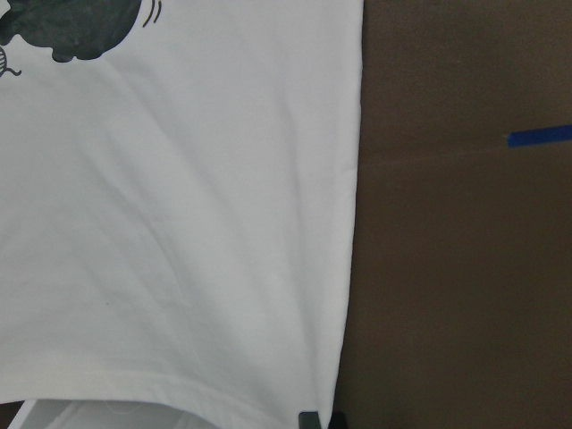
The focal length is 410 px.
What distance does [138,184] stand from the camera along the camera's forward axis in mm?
315

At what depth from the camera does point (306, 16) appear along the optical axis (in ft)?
0.915

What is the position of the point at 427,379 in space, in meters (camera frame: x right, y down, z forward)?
(0.111, 0.132, 0.327)

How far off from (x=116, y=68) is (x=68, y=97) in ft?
0.166

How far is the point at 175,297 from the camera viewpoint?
30.7 centimetres

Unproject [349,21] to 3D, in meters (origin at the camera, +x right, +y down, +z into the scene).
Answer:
(0.041, -0.126, 0.272)

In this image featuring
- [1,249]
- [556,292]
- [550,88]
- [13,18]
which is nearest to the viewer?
[550,88]

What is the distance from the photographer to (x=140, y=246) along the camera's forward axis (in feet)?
1.051

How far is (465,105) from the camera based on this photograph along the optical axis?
272 millimetres

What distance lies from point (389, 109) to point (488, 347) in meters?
0.191

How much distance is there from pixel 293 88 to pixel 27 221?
0.819ft

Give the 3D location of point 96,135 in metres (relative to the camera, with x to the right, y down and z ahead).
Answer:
(-0.151, -0.062, 0.327)

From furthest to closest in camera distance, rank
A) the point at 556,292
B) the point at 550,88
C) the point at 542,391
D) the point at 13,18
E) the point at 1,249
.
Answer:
the point at 1,249
the point at 13,18
the point at 542,391
the point at 556,292
the point at 550,88

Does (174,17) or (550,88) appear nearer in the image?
(550,88)

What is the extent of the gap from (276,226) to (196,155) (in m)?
0.080

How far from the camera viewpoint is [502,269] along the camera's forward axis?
29.0 cm

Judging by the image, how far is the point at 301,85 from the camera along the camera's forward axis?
0.940ft

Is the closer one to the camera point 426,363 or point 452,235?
point 452,235

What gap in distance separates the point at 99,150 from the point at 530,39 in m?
0.312

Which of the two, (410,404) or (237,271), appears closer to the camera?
(237,271)

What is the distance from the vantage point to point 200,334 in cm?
29.6

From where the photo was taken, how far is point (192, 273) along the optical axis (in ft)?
0.976

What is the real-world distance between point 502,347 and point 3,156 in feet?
1.410
